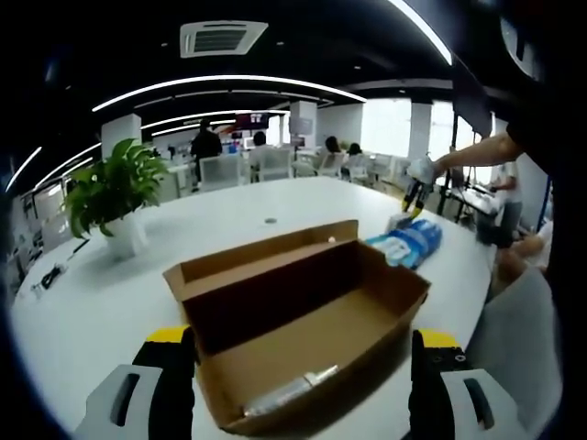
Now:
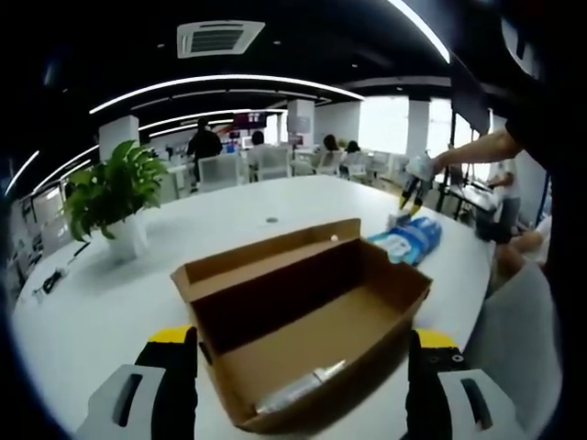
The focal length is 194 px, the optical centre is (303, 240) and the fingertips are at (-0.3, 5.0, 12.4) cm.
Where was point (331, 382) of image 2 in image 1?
[322, 387]
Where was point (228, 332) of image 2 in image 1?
[221, 332]
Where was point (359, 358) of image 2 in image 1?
[352, 363]
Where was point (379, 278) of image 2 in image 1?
[376, 281]
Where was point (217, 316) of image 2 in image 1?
[209, 316]
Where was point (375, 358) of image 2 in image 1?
[370, 363]
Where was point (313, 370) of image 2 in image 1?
[304, 374]
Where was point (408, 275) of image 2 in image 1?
[406, 278]
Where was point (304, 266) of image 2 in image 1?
[299, 267]
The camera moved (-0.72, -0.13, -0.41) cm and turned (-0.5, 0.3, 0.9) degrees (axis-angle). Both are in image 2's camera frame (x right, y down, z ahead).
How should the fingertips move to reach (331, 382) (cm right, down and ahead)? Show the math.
Match in image 1: (322, 387)
Lens distortion: too large to triangulate
Estimated depth ~ 13.8 cm
Right of the camera ~ 2.5 cm
Down from the camera ~ 12.6 cm
From the fingertips = (right, down, depth) - fingertips = (2.5, 12.6, 13.8) - (-0.3, 5.0, 12.4) = (2.8, 7.6, 1.4) cm
Between the fingers? no
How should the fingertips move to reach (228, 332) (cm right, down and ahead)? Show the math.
Match in image 1: (221, 332)
Lens distortion: too large to triangulate
Estimated depth ~ 23.7 cm
Right of the camera ~ -10.5 cm
Down from the camera ~ 12.8 cm
From the fingertips = (right, down, depth) - fingertips = (-10.5, 12.8, 23.7) - (-0.3, 5.0, 12.4) = (-10.2, 7.8, 11.3) cm
Between the fingers? no
